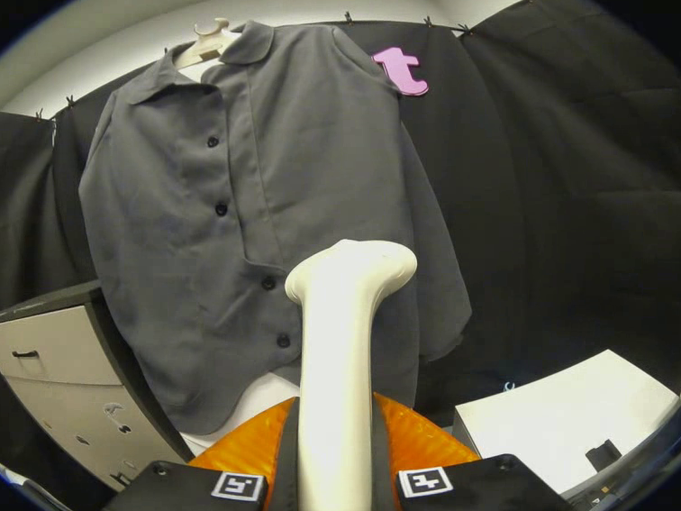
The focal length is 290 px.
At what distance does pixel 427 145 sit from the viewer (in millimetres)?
947

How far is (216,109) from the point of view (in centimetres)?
30.3

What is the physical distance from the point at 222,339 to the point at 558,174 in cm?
113.5

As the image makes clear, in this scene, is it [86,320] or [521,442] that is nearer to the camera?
[86,320]

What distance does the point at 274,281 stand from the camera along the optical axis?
30.7 cm

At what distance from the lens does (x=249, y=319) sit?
309 millimetres

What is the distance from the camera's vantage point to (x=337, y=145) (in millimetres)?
307

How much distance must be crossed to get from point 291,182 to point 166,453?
2.062ft

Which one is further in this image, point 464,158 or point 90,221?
point 464,158

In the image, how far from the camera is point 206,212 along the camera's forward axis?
0.30m

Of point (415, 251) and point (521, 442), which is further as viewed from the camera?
point (521, 442)

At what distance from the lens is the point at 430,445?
8.3cm

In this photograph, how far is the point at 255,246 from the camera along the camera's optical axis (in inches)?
12.03

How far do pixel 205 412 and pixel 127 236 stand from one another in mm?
285

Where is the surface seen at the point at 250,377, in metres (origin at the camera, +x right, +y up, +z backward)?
(-0.108, -0.166, -0.315)

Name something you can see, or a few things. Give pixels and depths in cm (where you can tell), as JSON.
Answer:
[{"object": "grey drawer cabinet", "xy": [56, 374]}, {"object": "black cloth wall", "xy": [578, 167]}, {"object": "grey button-up shirt", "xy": [254, 212], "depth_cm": 30.7}, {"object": "white bench", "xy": [560, 419], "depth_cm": 40.6}, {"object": "cream garment steamer", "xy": [340, 365], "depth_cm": 12.0}, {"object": "pale hanger", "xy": [209, 39]}]

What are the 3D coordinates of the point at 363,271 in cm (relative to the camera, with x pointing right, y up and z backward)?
(1.3, -1.0, -16.5)

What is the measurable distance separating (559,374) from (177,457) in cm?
94.5
